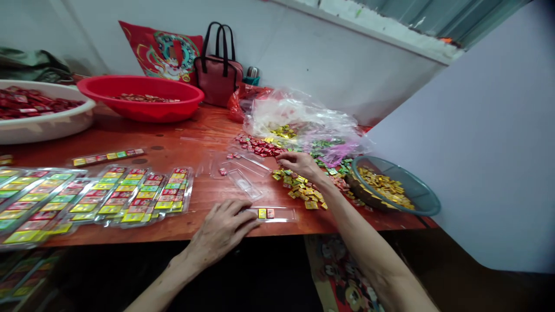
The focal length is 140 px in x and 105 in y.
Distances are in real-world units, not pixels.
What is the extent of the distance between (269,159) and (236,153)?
0.113 m

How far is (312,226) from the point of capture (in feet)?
1.053

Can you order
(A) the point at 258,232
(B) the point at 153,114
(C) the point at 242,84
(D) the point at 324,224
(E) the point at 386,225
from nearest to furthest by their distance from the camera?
(A) the point at 258,232 → (D) the point at 324,224 → (E) the point at 386,225 → (B) the point at 153,114 → (C) the point at 242,84

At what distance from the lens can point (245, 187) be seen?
359 millimetres

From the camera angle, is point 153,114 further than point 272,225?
Yes

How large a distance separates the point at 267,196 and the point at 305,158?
0.162 m

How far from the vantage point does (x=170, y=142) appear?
437 millimetres

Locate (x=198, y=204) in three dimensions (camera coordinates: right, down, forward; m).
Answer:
(-0.162, 0.143, 0.300)

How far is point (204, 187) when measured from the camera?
33.2 centimetres

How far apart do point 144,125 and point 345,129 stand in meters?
0.787

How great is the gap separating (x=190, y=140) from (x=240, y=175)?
0.254 m

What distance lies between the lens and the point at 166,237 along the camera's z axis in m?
0.242

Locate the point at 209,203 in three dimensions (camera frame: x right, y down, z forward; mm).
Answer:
(-139, 144, 307)

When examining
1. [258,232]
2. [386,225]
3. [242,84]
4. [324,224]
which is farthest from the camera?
[242,84]

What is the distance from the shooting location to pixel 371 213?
0.396 m

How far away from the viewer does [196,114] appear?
1.988 ft

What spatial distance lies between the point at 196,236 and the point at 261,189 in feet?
0.585

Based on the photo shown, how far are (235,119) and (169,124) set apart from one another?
259 mm

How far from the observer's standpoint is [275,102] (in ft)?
1.892

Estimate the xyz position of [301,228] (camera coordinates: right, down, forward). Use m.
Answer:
(0.069, 0.222, 0.312)

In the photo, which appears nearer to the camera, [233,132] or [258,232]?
[258,232]

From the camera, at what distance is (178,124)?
52.8 cm

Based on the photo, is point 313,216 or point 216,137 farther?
point 216,137
